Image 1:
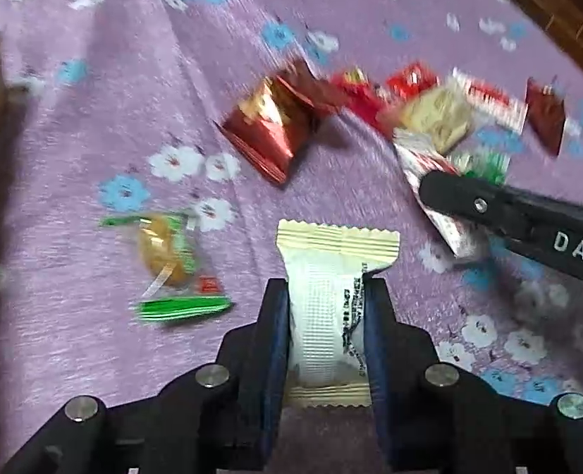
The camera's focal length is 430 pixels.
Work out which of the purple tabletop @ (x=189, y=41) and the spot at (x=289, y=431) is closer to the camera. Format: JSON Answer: {"answer": "spot at (x=289, y=431)"}
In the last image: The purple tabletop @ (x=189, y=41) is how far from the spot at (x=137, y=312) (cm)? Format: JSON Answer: {"answer_cm": 18.1}
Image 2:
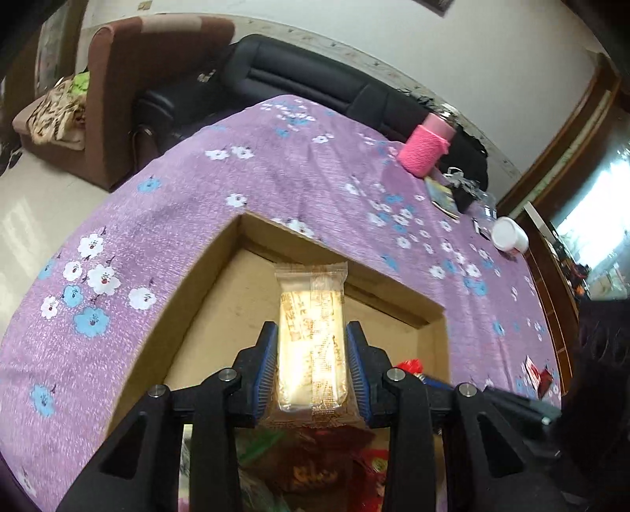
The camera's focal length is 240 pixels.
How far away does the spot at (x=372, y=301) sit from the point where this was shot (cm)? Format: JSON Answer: {"answer_cm": 21.2}
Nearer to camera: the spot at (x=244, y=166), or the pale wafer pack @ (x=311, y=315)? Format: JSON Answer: {"answer": "pale wafer pack @ (x=311, y=315)"}
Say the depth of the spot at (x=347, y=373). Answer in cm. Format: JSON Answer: {"answer_cm": 10.4}
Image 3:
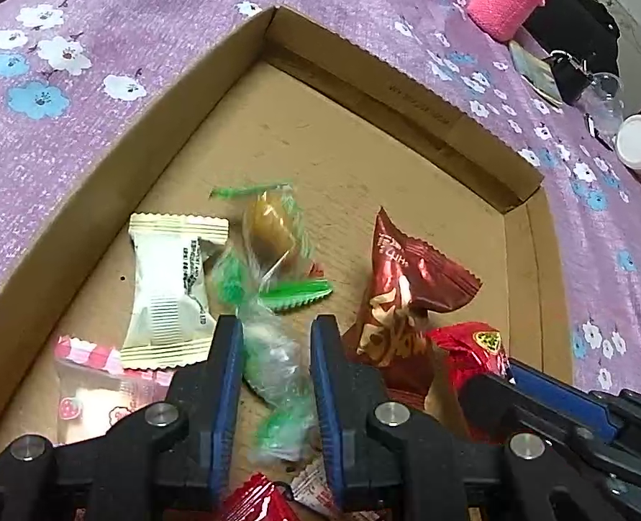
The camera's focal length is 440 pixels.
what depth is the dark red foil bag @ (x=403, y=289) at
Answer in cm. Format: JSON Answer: {"answer_cm": 14.8}
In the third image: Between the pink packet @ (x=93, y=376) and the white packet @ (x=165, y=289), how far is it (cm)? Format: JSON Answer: {"answer_cm": 3.4}
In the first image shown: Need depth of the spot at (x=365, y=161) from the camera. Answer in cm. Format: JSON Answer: {"answer_cm": 24.2}
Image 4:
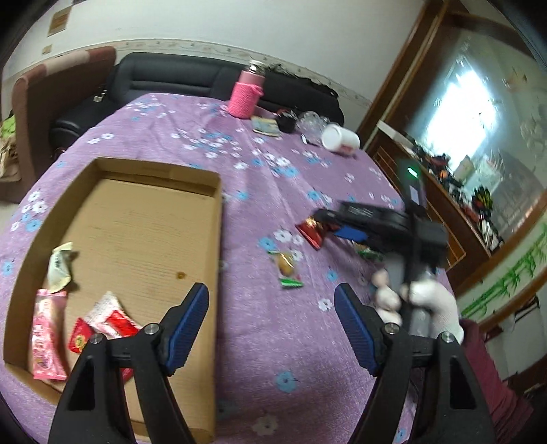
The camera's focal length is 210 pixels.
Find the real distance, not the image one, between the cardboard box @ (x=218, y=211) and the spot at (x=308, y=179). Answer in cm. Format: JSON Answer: {"answer_cm": 26.2}
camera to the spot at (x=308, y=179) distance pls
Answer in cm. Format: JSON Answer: {"answer_cm": 44.0}
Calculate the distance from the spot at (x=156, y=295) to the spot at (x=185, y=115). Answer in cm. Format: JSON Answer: {"answer_cm": 48.8}
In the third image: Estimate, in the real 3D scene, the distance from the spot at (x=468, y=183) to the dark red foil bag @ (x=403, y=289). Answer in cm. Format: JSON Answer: {"answer_cm": 15.7}
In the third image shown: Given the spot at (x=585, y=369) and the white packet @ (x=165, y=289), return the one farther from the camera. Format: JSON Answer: {"answer": "spot at (x=585, y=369)"}
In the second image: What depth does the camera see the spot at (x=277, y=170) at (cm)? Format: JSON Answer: {"answer_cm": 27.3}
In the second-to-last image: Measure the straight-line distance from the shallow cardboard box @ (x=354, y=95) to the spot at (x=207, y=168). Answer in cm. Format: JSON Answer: {"answer_cm": 11.3}
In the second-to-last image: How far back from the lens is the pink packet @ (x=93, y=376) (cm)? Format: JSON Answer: {"answer_cm": 10.8}
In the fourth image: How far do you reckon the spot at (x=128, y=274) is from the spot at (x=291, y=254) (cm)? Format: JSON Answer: {"answer_cm": 20.3}
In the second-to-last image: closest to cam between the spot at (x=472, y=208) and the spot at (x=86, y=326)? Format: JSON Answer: {"answer": "spot at (x=86, y=326)"}
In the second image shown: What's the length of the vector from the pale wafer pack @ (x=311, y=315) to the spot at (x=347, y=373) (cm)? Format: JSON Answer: {"answer_cm": 3.6}
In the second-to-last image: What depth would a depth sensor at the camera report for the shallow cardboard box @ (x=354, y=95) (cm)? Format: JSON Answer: {"answer_cm": 24.9}
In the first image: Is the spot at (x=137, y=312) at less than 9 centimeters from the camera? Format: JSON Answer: {"answer": false}
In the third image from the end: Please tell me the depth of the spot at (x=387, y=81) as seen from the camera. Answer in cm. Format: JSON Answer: {"answer_cm": 116.9}
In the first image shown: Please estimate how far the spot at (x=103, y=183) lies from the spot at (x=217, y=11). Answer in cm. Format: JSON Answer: {"answer_cm": 16.7}
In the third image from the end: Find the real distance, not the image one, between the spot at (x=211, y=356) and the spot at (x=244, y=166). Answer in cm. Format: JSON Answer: {"answer_cm": 20.7}
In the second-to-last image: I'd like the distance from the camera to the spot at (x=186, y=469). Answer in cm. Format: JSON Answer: {"answer_cm": 6.8}
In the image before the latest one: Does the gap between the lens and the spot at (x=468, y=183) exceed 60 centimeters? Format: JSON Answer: {"answer": false}
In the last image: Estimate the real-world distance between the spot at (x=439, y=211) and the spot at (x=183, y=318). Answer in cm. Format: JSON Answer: {"answer_cm": 120.1}
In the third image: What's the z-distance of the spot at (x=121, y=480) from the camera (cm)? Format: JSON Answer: {"answer_cm": 6.1}
